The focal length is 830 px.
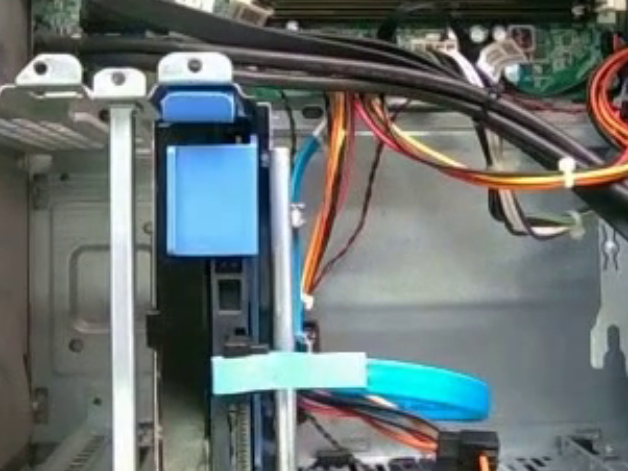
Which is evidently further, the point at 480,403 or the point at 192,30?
the point at 192,30

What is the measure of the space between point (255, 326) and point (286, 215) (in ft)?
0.092

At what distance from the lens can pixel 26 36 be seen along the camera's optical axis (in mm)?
323

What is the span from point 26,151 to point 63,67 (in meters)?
0.141

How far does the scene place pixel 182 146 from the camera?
0.637 ft

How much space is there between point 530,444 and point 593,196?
0.137 meters

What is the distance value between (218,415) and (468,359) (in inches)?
7.12

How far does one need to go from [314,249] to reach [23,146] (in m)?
0.120

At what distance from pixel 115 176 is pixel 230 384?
0.056m

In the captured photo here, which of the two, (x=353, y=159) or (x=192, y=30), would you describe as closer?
(x=192, y=30)

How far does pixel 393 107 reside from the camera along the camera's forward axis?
1.139 feet

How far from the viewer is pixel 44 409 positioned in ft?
1.120

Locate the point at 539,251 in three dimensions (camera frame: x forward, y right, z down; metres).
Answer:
(0.359, 0.098, 0.006)

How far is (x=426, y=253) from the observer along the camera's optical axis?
0.356 meters

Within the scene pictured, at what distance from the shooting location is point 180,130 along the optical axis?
198mm

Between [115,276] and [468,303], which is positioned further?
[468,303]

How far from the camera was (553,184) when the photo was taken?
255mm

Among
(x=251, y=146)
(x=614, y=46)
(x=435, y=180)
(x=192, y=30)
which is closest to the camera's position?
(x=251, y=146)

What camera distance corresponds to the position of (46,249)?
1.124 feet

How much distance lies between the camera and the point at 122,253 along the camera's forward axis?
19.6cm

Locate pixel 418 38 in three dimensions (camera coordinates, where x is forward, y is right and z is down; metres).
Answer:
(0.316, 0.040, -0.077)

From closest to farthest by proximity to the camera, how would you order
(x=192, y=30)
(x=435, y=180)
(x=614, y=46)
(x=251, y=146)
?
(x=251, y=146) < (x=192, y=30) < (x=614, y=46) < (x=435, y=180)

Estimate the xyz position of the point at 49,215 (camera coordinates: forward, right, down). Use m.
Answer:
(0.343, -0.110, -0.008)
